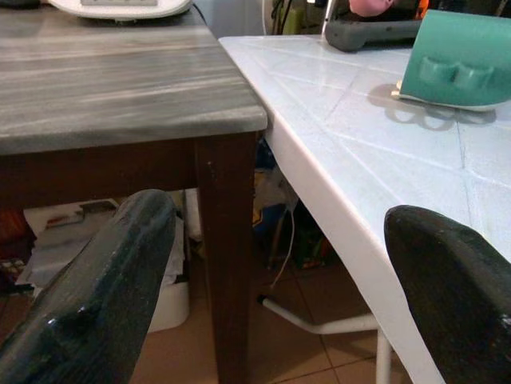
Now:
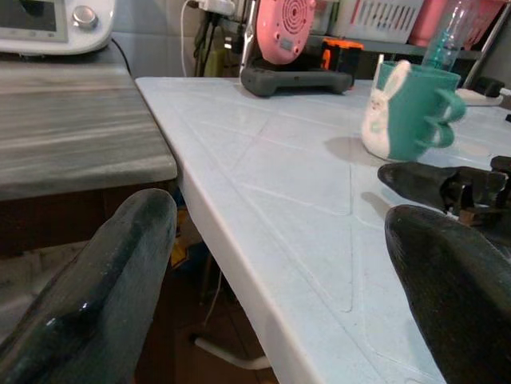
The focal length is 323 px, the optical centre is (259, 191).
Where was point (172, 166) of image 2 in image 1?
[262, 117]
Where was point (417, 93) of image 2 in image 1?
out of view
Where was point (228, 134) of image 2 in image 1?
[317, 87]
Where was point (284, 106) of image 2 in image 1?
[374, 61]
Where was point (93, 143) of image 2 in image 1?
[187, 95]
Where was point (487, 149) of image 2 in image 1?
out of view
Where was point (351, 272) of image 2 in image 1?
[470, 225]
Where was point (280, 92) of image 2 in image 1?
[368, 47]
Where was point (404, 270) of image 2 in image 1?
on the gripper
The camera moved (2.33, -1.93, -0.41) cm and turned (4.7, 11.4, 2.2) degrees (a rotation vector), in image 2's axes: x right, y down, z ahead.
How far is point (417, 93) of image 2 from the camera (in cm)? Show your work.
Match in image 1: out of view, so can't triangulate
Depth ≈ 31.3 cm
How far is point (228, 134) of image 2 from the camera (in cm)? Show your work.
Match in image 1: (317, 87)
Lens distortion: small
Without the rotation = (317, 87) rotated by (-4.7, -11.4, -2.2) degrees = (248, 116)
Shift in x = 248 - 228 = 20 px
Pixels from centre = 248 - 259 = -11 px
Depth = (focal length * move right - pixels from centre * move ahead) / shift = (323 * 2.33 - (-11) * (-0.41)) / 20 = (752.59 - 4.51) / 20 = 748.08 / 20 = 37.4 cm
